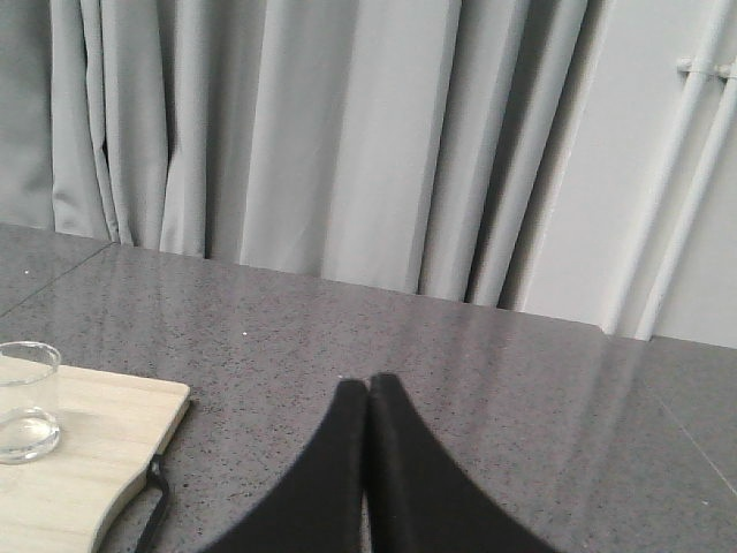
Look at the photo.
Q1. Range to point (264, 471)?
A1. 16.1 inches

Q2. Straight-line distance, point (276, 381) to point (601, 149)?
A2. 19.2 inches

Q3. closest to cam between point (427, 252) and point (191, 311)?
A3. Point (191, 311)

